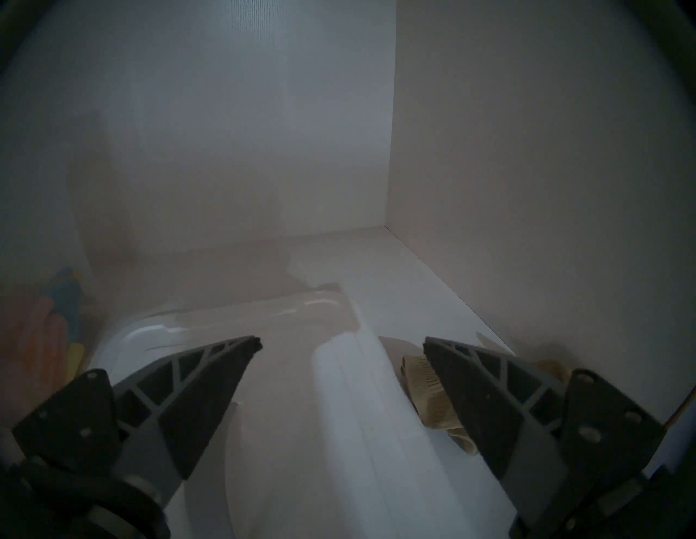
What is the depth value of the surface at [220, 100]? 0.374 m
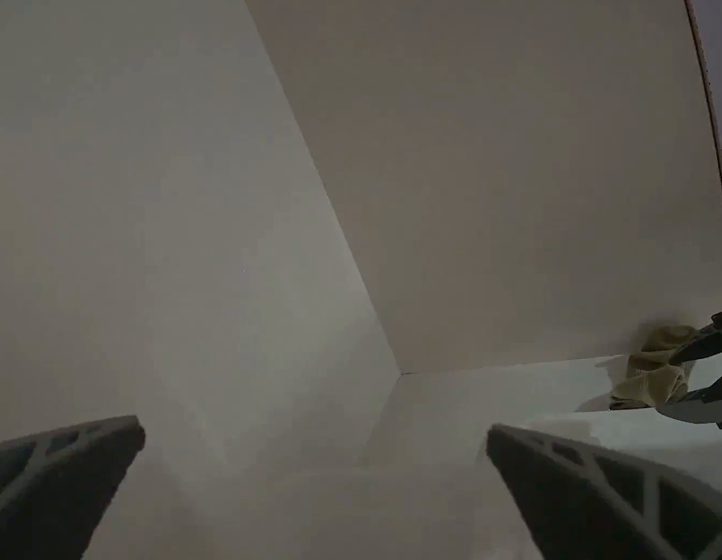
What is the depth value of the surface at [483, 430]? 0.746 m
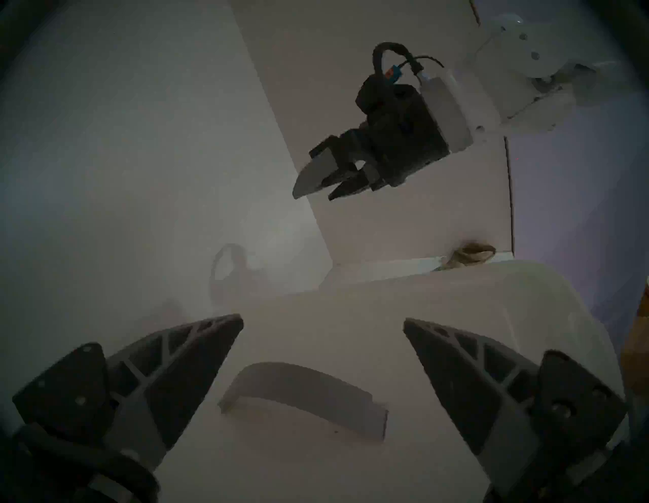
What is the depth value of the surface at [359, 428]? 0.124 m
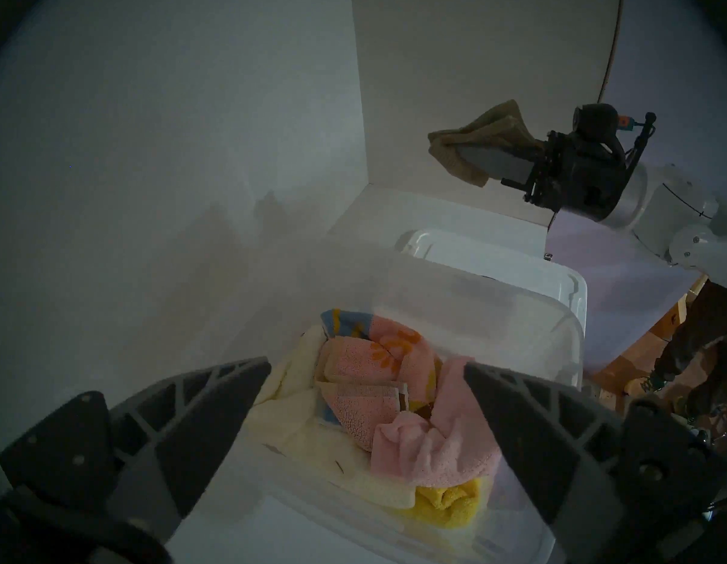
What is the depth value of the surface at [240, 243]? 0.512 m
